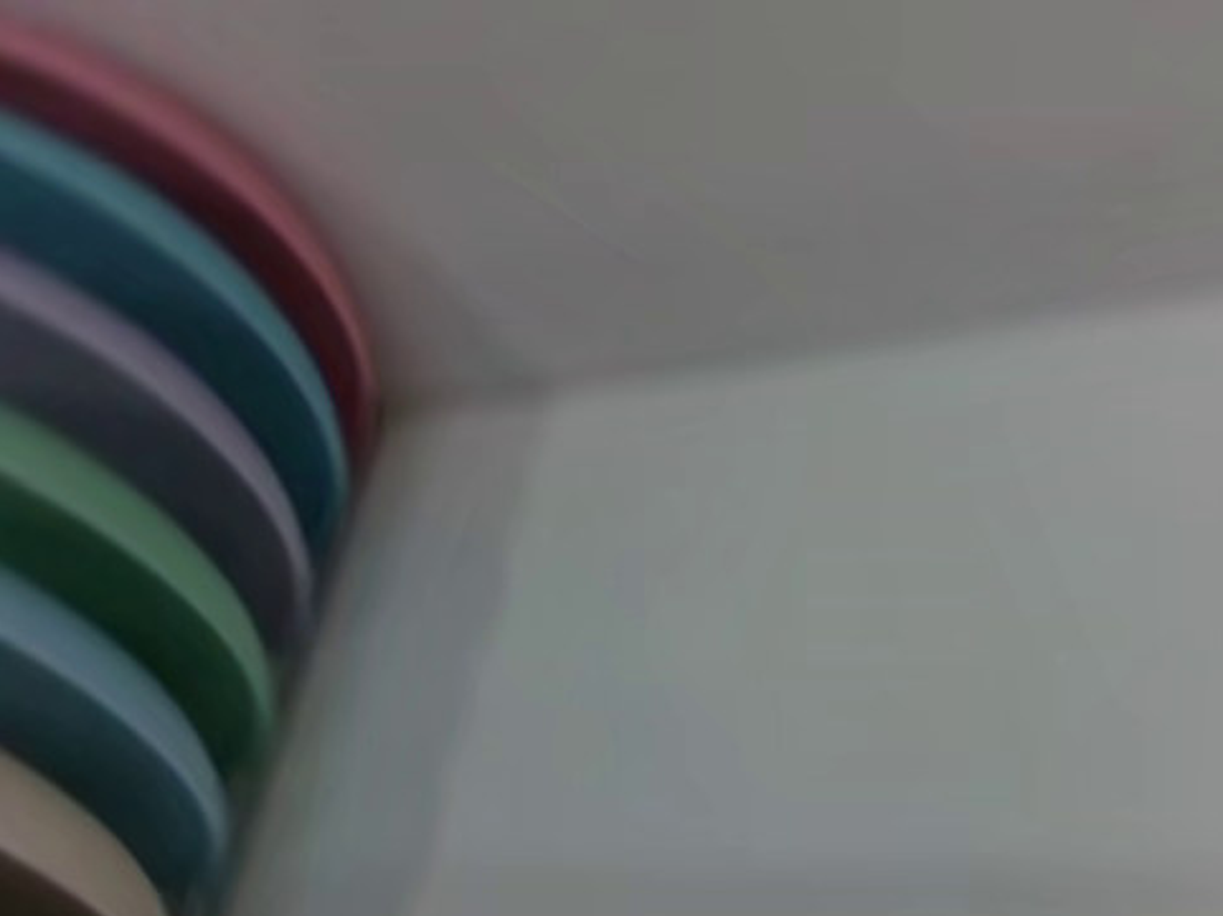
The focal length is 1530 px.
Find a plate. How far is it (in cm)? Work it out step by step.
Position in the image: (77, 531)
Opposite edges: (91, 618), (177, 525)
Span in pixels = sqrt((177 - 91)^2 + (618 - 525)^2) = 127 px
Real span ≈ 2.9 cm
Distance = focal length * real span / span in pixels = 1530 * 2.9 / 127 = 34.9 cm
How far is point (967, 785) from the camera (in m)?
0.380
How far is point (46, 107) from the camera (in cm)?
38.8
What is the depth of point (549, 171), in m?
0.410
